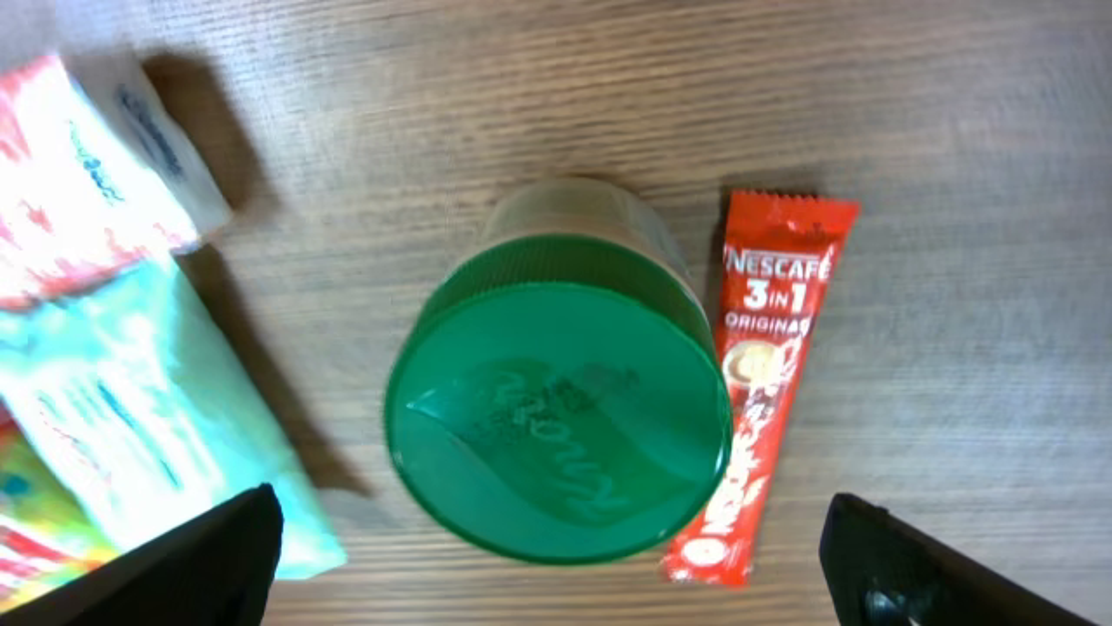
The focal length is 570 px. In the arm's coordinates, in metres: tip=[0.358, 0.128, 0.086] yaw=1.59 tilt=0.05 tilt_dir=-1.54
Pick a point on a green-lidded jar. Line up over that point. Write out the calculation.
Green-lidded jar: pixel (558, 400)
Going straight down, the gripper lands at: (552, 474)
Gap right in the picture ≈ 0.000 m
Gap up in the picture ≈ 0.016 m
Picture right, in the arm's axes = (cos(yaw), sin(yaw)) = (cos(1.59), sin(1.59)) = (-0.019, 1.000)
Picture up, in the arm's axes = (-sin(yaw), cos(yaw)) = (-1.000, -0.019)
Move = gap right · picture right + gap up · picture up = 0.000 · (-0.019, 1.000) + 0.016 · (-1.000, -0.019) = (-0.016, 0.000) m
Target = tip + move = (0.358, 0.128) + (-0.016, 0.000) = (0.342, 0.128) m
Distance to move = √((-0.016)² + 0.000²) = 0.016 m
Lined up to begin with (within 0.02 m)? 0.016 < 0.02, so yes
